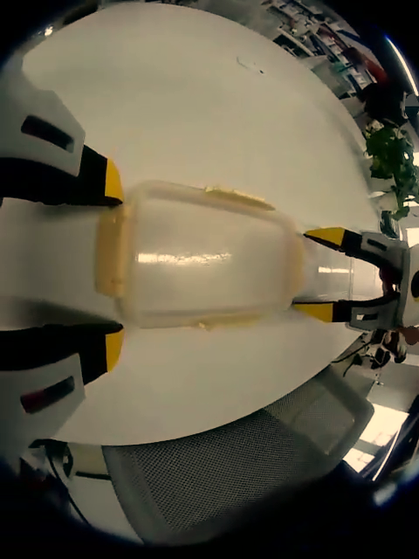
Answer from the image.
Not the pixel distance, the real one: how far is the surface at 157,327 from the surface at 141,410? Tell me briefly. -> That's roughly 8.9 centimeters.
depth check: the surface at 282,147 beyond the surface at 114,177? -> Yes.
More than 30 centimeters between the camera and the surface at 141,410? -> No.
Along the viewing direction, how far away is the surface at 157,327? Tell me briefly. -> The depth is 13.7 centimeters.
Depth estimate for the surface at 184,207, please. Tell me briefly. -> Close to 14.2 centimeters.
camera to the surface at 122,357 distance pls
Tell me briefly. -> About 12.5 centimeters.
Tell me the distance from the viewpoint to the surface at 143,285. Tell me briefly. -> It's 13.2 centimeters away.
